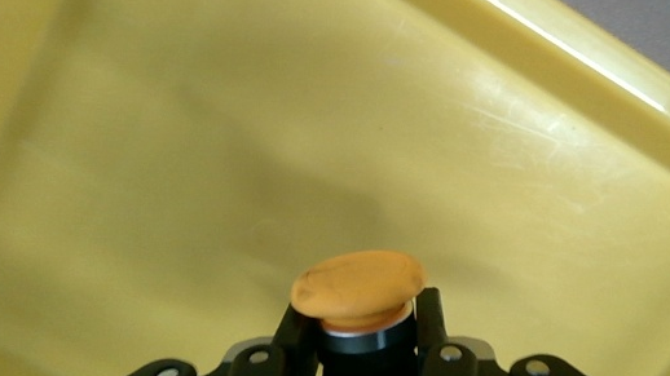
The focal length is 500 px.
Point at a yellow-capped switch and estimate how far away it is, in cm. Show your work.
Location: (360, 293)
Edge pixels: (290, 292), (419, 292)
Apparent size = 419 - 290 = 129 px
Actual size ≈ 3.5 cm
Distance from the camera = focal length * actual size / apparent size = 500 * 3.5 / 129 = 13.6 cm
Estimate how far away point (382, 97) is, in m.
0.19
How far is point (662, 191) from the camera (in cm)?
19.5
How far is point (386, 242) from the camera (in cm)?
20.1
